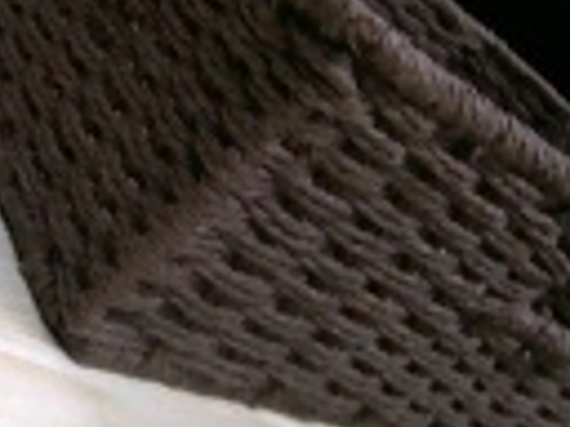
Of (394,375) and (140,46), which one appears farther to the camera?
(394,375)

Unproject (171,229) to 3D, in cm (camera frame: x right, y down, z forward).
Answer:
(-2.9, 0.4, 25.0)

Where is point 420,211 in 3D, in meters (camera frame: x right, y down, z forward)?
(0.036, -0.001, 0.284)

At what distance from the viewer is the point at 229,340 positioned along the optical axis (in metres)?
0.291

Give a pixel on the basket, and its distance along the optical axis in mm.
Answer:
(233,117), 245 mm

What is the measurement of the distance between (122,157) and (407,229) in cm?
8.2

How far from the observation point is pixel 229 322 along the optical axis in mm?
285

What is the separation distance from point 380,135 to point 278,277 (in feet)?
0.174

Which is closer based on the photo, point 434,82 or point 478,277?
point 434,82

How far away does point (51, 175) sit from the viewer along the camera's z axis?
0.283 meters

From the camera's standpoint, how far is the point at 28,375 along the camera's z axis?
25.3 cm

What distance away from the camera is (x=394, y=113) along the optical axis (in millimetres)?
247

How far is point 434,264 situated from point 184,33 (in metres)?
0.103

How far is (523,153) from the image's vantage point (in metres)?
0.279

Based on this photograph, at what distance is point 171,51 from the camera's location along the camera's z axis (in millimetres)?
268

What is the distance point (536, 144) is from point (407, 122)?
0.050 metres

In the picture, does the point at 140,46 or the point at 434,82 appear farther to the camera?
the point at 140,46

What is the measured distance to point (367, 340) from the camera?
323mm
